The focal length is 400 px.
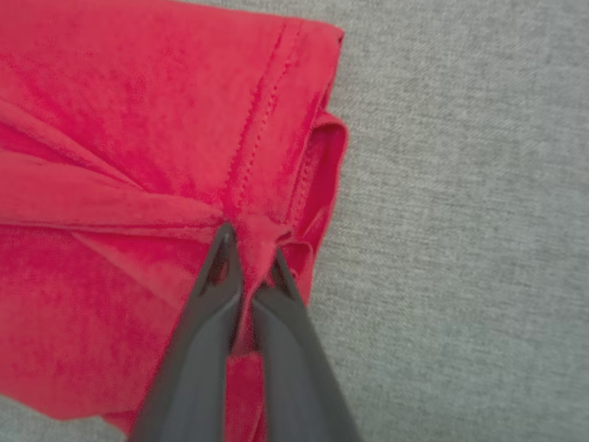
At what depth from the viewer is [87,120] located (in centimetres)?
10.8

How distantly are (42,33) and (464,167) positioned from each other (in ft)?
0.427

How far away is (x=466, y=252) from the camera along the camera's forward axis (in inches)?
4.75

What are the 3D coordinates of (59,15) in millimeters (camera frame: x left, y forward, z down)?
(70, 106, -62)

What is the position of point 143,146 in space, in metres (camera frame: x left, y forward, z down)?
(0.043, 0.108, -0.021)

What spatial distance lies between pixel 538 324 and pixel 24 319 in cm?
14.8

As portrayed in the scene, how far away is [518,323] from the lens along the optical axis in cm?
12.0

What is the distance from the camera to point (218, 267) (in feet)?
0.287

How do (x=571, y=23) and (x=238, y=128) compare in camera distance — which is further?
(x=571, y=23)

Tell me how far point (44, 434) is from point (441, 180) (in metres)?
0.146

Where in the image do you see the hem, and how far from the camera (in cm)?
(278, 109), 10.5 cm

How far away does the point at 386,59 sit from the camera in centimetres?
12.3

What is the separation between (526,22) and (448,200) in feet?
0.194

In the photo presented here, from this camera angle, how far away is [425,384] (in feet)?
0.392

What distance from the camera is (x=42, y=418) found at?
0.120 m

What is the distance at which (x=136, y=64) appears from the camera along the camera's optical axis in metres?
0.107
